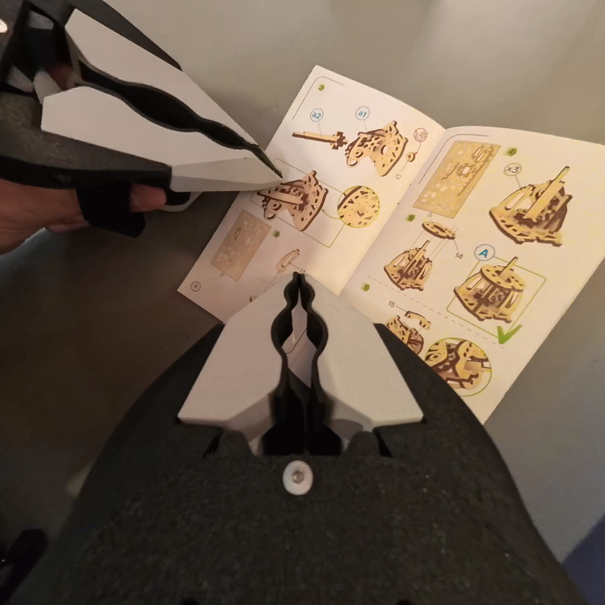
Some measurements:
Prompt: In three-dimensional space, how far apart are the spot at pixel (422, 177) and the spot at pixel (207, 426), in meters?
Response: 0.157 meters

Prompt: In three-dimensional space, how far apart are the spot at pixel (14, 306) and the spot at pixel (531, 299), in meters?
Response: 0.323 meters

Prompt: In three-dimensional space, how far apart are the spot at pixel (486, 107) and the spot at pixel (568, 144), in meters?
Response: 0.050 meters

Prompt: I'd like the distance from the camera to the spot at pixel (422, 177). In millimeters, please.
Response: 142 millimeters

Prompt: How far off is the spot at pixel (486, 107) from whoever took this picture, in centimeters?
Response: 14.0 centimeters

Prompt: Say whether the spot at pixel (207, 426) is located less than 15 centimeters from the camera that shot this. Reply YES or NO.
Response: YES

